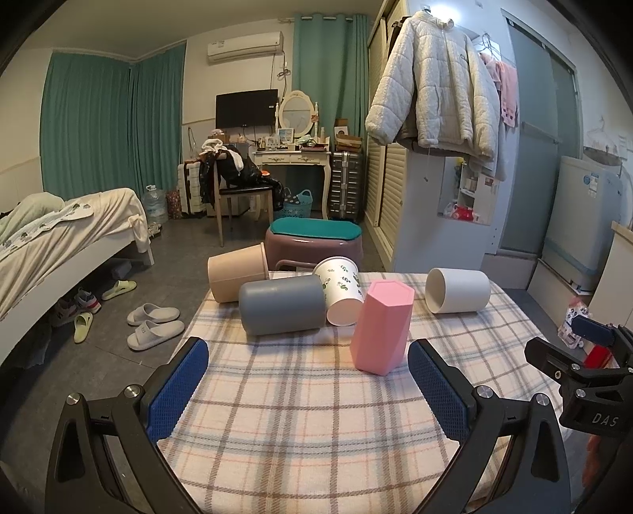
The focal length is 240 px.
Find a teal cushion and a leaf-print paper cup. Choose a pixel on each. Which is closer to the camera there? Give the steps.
Teal cushion: pixel (306, 227), depth ≈ 83.2 cm
Leaf-print paper cup: pixel (337, 273), depth ≈ 33.6 cm
Depths: 33.6 < 83.2
Closer: leaf-print paper cup
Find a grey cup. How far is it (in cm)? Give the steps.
Pixel: (291, 304)
Edges: (240, 310), (325, 300)
Size in the image = √((325 − 240)² + (310 − 300)²) = 86 px
True size ≈ 10.2 cm
Depth = focal length × true size ÷ size in the image = 240 × 10.2 ÷ 86 = 28.5 cm
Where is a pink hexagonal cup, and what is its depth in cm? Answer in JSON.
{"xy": [379, 341], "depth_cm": 23.7}
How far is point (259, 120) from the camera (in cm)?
230.2
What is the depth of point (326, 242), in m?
0.749
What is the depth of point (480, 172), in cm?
96.9
